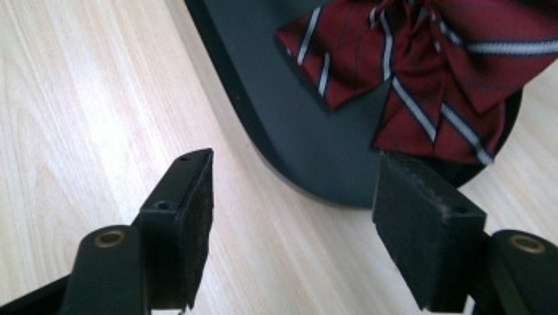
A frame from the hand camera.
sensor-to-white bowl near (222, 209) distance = Not in frame
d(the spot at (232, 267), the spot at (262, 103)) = 0.098 m
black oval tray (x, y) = (258, 77)
